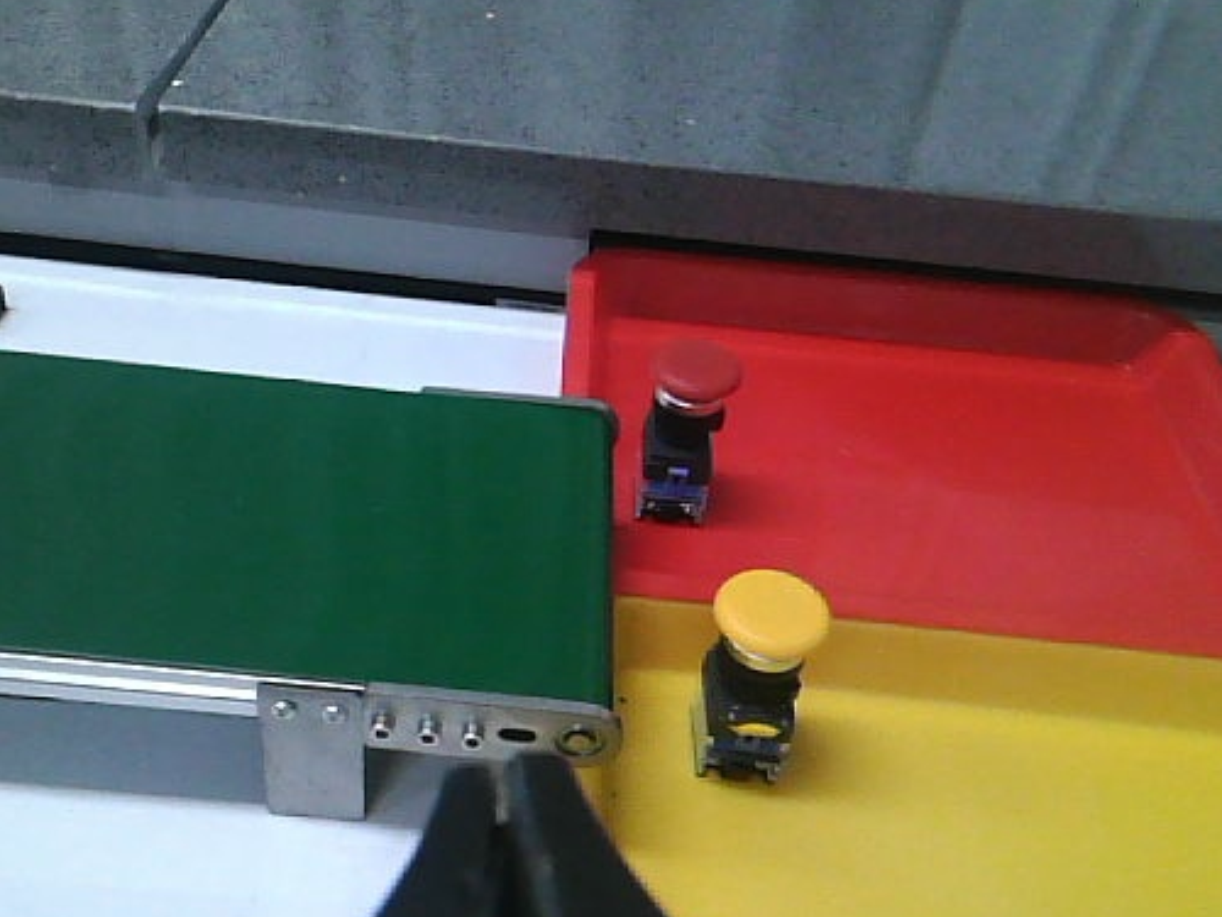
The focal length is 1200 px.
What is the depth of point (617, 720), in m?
0.372
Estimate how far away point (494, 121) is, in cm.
60.2
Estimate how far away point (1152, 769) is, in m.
0.447
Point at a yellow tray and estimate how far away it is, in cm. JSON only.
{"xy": [1000, 898], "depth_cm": 40.4}
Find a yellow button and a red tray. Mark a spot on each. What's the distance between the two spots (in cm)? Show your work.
Yellow button: pixel (773, 615), depth ≈ 39.2 cm
Red tray: pixel (969, 456), depth ≈ 57.8 cm
Difference in the image plane ≈ 14.9 cm
Depth difference = 57.8 − 39.2 = 18.6 cm
Distance = √(difference in the image plane² + depth difference²) = √(14.9² + 18.6²) = 23.8 cm
